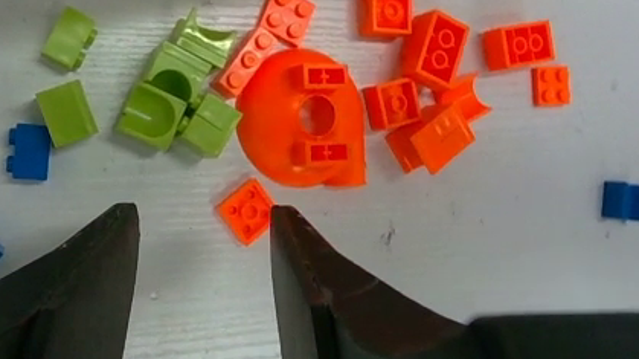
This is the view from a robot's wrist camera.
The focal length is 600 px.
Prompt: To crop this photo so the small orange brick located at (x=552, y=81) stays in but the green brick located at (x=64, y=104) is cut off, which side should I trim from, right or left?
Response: left

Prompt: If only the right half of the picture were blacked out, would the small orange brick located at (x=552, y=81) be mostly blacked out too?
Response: yes

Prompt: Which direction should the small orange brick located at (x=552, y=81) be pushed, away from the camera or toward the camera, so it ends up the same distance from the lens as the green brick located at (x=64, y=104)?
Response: toward the camera

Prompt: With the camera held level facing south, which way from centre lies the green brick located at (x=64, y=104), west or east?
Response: east

